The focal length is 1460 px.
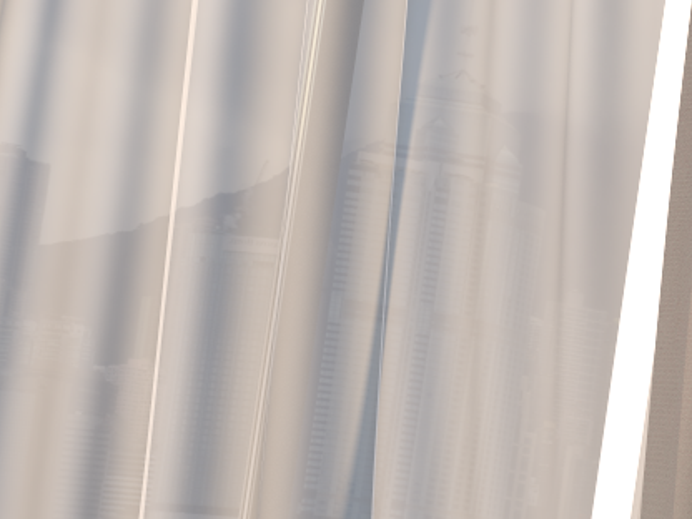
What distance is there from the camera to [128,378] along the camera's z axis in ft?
7.61

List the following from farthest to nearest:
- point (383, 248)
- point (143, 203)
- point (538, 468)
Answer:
point (538, 468)
point (383, 248)
point (143, 203)

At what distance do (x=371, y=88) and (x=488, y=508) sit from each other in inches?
31.5

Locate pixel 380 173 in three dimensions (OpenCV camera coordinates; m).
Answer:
(0.06, -0.14, 2.44)

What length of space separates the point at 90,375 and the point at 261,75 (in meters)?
0.53

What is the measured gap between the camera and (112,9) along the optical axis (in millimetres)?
2297

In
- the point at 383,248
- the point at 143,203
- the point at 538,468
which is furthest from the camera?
the point at 538,468

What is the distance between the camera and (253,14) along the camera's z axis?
7.73 feet

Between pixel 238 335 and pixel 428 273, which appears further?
pixel 428 273

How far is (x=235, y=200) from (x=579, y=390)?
0.78 m

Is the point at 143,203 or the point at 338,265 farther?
the point at 338,265

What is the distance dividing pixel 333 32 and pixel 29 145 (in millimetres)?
528

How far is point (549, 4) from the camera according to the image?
2.57 m

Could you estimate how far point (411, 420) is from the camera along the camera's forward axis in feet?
8.53

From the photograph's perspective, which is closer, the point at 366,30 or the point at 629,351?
the point at 366,30

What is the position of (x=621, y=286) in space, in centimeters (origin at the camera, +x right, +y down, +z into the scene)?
(51, 5, 271)

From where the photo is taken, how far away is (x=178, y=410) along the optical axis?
8.07ft

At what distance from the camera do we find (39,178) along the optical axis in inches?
89.4

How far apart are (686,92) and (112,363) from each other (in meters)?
1.15

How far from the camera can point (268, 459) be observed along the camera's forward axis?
8.27 feet

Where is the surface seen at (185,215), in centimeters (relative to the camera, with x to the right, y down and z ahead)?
(-25, -7, 243)

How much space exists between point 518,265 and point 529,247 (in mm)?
39

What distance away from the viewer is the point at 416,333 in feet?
8.48
